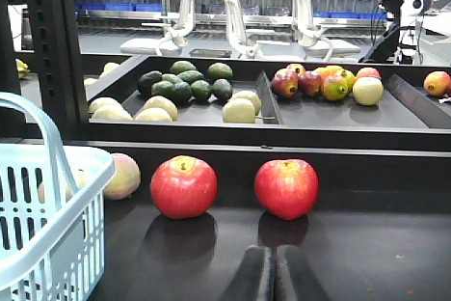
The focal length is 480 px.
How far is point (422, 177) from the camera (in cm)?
82.7
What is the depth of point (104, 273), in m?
0.59
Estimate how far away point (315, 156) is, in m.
0.81
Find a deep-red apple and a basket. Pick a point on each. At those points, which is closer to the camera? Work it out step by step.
Deep-red apple: at (286, 184), depth ≈ 69.7 cm
Basket: at (34, 244), depth ≈ 36.7 cm
Comparison: 36.7 < 69.7
Closer to the camera: basket
